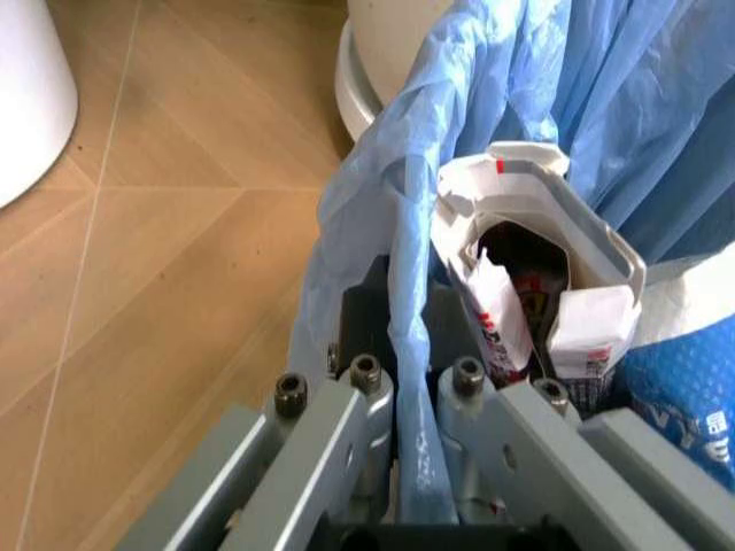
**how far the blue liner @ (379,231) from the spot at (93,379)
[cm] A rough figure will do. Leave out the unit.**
44

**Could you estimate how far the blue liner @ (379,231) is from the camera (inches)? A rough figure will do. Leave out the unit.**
5

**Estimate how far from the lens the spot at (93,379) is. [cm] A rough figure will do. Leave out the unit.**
42

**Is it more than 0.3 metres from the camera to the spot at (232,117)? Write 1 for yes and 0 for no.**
1

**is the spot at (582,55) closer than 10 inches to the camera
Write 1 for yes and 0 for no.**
1

